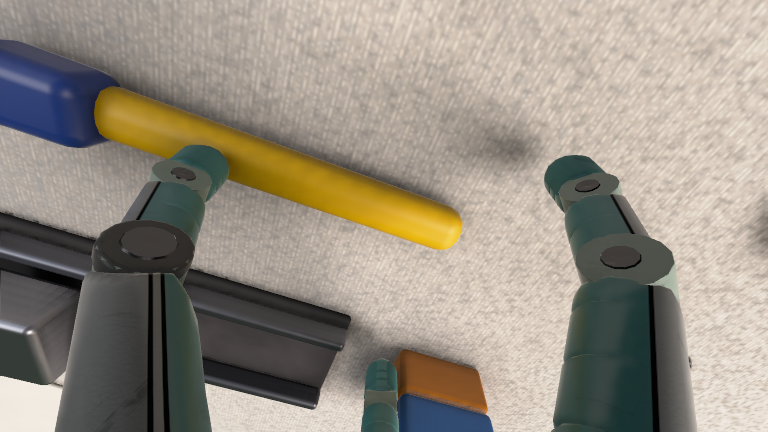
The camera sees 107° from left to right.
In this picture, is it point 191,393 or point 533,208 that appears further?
point 533,208

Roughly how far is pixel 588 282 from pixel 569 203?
0.112ft

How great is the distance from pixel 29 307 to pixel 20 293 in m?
0.012

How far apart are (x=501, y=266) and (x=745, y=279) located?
0.132m

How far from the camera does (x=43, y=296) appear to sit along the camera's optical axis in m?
0.150

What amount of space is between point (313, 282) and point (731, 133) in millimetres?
212

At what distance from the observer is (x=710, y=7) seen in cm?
10.3

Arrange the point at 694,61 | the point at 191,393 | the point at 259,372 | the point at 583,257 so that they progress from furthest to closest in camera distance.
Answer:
the point at 259,372 > the point at 694,61 > the point at 583,257 > the point at 191,393

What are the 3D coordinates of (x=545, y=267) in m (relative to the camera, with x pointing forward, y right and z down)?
(0.160, 0.090, 0.029)

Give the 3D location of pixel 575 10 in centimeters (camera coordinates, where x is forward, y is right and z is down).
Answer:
(10.5, 7.0, -7.5)

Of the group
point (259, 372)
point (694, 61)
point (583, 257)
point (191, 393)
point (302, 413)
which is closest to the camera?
point (191, 393)

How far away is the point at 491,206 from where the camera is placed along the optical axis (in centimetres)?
14.4

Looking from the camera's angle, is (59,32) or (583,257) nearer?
(583,257)

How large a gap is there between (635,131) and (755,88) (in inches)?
1.68

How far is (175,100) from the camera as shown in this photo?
12.8 cm

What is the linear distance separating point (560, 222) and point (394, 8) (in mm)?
125

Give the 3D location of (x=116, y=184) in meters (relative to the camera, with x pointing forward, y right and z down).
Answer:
(0.149, -0.139, -0.016)

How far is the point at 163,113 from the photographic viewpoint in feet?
0.378

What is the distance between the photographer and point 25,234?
0.527 feet

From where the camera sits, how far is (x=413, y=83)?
0.392ft

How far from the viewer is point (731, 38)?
10.7cm

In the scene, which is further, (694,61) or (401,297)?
(401,297)

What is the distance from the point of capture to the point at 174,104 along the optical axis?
0.128m
